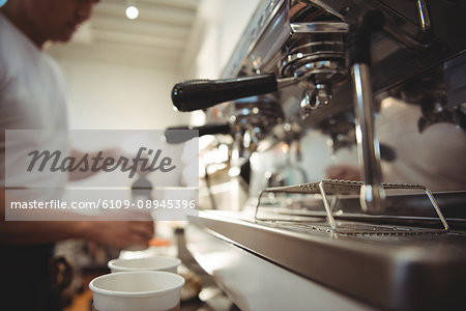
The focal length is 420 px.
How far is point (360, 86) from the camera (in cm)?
45.4
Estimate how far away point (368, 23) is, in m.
0.462
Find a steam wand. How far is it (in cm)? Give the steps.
Location: (367, 112)
Opposite edges: (362, 17), (371, 211)
Apparent size = √((371 − 362)² + (211 − 17)²) = 194 px
True size ≈ 21.0 cm
Depth = focal length × true size / apparent size = 420 × 21.0 / 194 = 45.5 cm
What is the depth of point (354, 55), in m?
0.460
